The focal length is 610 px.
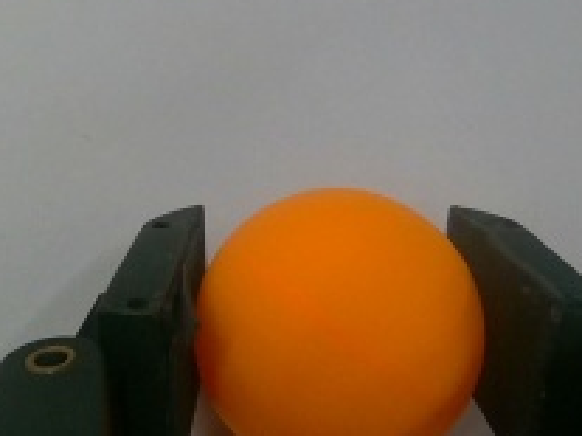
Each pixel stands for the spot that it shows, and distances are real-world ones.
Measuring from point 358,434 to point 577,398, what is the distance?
0.03 metres

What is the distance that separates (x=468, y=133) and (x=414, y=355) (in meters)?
0.08

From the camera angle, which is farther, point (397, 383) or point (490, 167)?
point (490, 167)

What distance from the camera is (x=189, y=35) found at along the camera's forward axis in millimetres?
147

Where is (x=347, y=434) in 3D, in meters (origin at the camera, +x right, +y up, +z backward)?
(0.006, -0.024, -0.067)

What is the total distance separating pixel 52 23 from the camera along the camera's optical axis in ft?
0.49

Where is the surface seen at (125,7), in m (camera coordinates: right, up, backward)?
(-0.041, 0.052, -0.153)

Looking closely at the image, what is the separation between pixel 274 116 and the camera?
0.14m

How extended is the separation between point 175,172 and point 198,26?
0.04 m

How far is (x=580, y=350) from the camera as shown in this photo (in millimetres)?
70

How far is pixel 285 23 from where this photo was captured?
151mm

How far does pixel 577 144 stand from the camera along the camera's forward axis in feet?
0.44

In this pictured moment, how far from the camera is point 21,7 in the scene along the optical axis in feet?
0.50

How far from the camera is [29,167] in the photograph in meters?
0.12

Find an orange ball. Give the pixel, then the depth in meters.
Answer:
(341, 330), 0.066 meters

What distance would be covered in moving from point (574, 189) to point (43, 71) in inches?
4.68

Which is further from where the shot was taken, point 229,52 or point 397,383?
point 229,52

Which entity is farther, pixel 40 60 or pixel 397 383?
pixel 40 60
